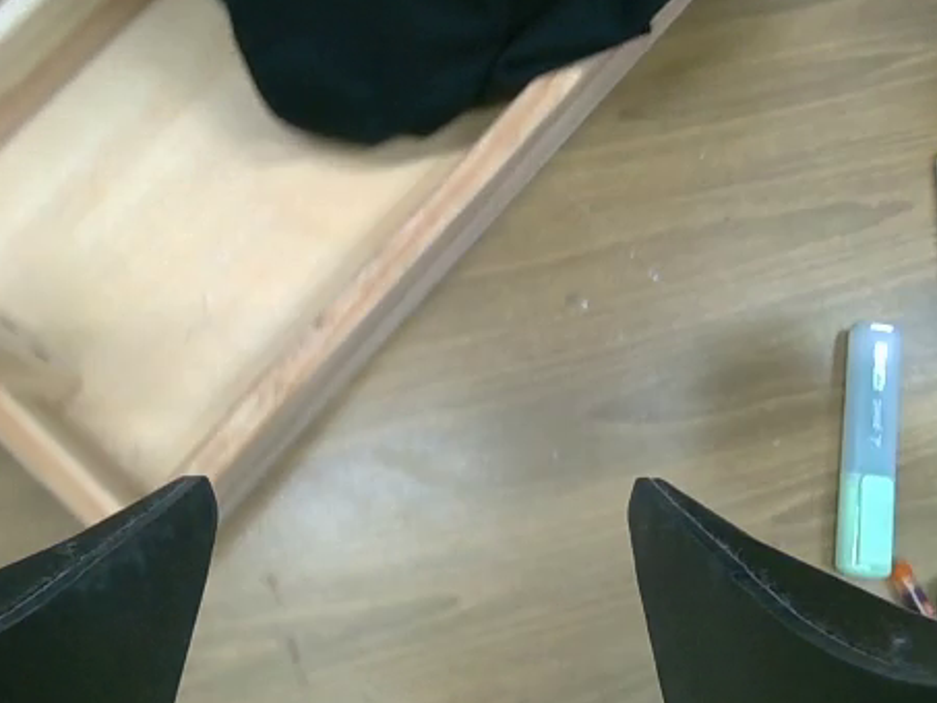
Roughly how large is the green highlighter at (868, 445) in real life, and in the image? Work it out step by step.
True span ≈ 11.7 cm
Edge pixels: (863, 575), (874, 323)
Apparent span = √((874 − 863)² + (575 − 323)²) = 252 px
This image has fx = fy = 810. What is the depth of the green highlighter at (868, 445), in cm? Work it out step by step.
Depth = focal length × true span ÷ apparent span = 810 × 11.7 ÷ 252 = 37.6 cm
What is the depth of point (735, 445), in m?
0.379
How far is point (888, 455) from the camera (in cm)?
36.2
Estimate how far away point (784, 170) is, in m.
0.407
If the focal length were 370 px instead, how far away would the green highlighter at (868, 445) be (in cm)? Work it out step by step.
Depth = focal length × true span ÷ apparent span = 370 × 11.7 ÷ 252 = 17.2 cm
